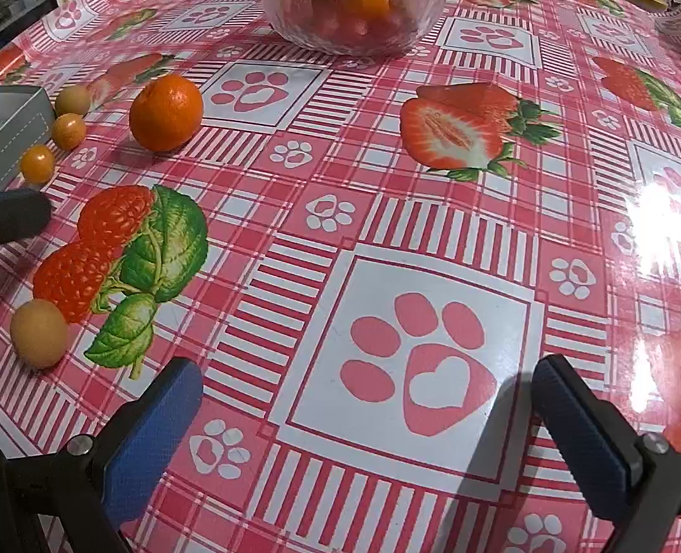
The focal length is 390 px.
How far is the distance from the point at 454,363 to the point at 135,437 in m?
0.092

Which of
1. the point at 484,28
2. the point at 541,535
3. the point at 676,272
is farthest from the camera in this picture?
the point at 484,28

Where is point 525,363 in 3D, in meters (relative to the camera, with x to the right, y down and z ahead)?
(0.059, 0.029, 0.114)

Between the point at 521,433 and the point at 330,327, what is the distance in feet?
0.228

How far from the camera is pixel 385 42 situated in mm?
202

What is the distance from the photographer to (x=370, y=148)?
17.1 cm

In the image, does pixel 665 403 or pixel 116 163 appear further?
pixel 116 163

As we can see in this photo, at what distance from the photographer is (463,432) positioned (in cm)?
10.5

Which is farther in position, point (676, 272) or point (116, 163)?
point (116, 163)

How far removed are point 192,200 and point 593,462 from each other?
0.171 meters

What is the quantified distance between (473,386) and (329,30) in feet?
0.654

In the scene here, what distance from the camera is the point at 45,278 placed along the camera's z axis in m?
0.144

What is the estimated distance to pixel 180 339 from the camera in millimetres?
127

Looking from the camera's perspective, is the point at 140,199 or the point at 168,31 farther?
the point at 168,31

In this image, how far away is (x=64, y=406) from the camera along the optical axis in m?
0.113

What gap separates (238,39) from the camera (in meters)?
0.250

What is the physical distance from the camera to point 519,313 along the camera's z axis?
12.3 centimetres

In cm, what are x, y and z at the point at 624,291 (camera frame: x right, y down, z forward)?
(11.0, 0.8, 12.4)

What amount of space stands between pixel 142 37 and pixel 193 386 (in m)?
0.344

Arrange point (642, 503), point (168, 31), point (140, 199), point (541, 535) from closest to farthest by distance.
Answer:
point (642, 503) → point (541, 535) → point (140, 199) → point (168, 31)

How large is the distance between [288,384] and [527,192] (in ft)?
0.406

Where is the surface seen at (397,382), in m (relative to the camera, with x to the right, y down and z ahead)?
(0.017, 0.032, 0.115)

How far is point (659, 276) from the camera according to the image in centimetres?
12.5
